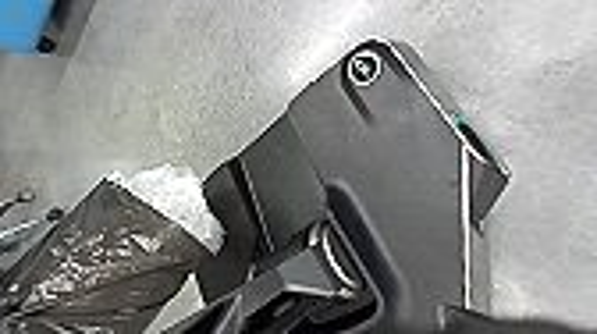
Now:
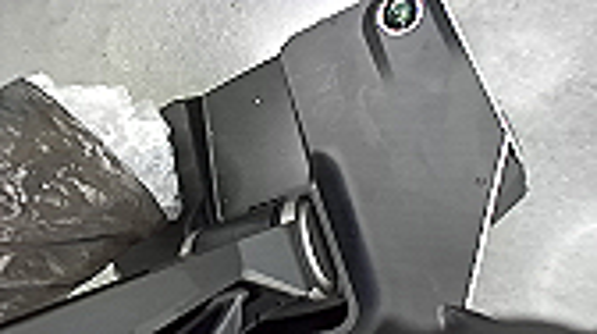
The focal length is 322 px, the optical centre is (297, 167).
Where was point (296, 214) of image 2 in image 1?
[320, 235]
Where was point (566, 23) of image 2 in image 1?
[528, 14]
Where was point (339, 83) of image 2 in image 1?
[333, 128]
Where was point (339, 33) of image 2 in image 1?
[325, 92]
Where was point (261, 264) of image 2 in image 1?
[297, 278]
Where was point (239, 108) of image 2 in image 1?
[267, 159]
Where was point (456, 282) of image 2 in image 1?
[454, 266]
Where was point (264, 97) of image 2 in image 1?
[283, 147]
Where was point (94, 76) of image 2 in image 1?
[154, 151]
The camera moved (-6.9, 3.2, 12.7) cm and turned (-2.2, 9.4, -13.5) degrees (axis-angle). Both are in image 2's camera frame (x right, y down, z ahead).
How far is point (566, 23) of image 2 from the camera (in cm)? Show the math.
Match in image 1: (528, 14)
Lens distortion: small
Corrected for the turn = (528, 14) rotated by (2.2, -9.4, 13.5) degrees = (486, 63)
Parallax in x = 486 - 566 = -80 px
Pixels from centre = 486 - 297 = 189 px
Depth = (focal length · move right - pixels from centre · move ahead) / parallax = (322 · (-6.9) - 189 · 12.7) / (-80) = (-2221.8 - 2400.3) / (-80) = -4622.1 / (-80) = 57.8 cm
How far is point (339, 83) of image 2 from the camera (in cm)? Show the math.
Match in image 1: (333, 128)
Lens distortion: small
Corrected for the turn = (333, 128) rotated by (2.2, -9.4, 13.5) degrees = (290, 119)
Parallax in x = 290 - 339 = -49 px
Pixels from centre = 290 - 297 = -7 px
Depth = (focal length · move right - pixels from centre · move ahead) / parallax = (322 · (-6.9) - (-7) · 12.7) / (-49) = (-2221.8 - (-88.9)) / (-49) = -2132.9 / (-49) = 43.5 cm
